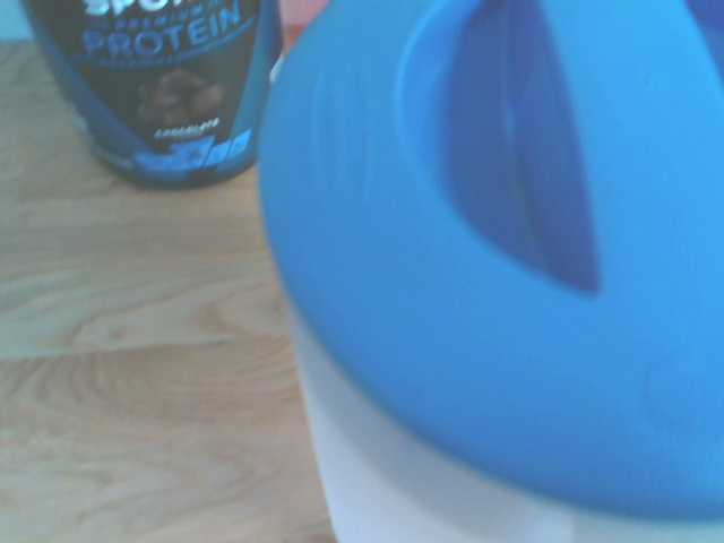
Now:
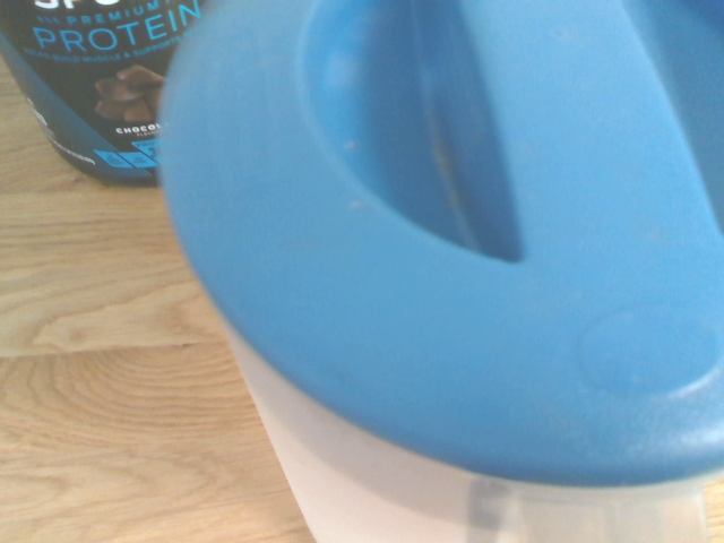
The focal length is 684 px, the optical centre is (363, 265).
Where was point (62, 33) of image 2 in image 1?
[110, 38]
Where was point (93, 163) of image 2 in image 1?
[130, 167]
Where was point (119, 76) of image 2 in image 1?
[161, 80]
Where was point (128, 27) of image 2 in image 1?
[173, 31]
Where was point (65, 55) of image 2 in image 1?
[110, 61]
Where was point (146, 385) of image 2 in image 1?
[185, 381]
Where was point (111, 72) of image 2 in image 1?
[154, 77]
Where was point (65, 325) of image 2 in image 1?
[104, 323]
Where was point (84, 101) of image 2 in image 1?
[125, 106]
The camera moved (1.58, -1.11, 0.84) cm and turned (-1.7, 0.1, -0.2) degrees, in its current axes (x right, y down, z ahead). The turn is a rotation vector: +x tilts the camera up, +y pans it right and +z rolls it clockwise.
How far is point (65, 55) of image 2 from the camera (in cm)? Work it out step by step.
In image 1: (110, 61)
Lens distortion: small
Without the rotation = (110, 61) rotated by (1.7, -0.1, 0.2) degrees = (107, 38)
Disparity in x = 107 − 65 = 42 px
Pixels from centre = 107 − 363 = -256 px
Depth = (focal length × move right − pixels from centre × move ahead) / disparity = (684 × 1.58 − (-256) × 0.84) / 42 = (1080.72 − (-215.04)) / 42 = 1295.76 / 42 = 30.9 cm
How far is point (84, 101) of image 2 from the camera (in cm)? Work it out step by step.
In image 1: (125, 106)
Lens distortion: small
Without the rotation = (125, 106) rotated by (1.7, -0.1, 0.2) degrees = (122, 84)
Disparity in x = 122 − 84 = 38 px
Pixels from centre = 122 − 363 = -241 px
Depth = (focal length × move right − pixels from centre × move ahead) / disparity = (684 × 1.58 − (-241) × 0.84) / 38 = (1080.72 − (-202.44)) / 38 = 1283.16 / 38 = 33.8 cm
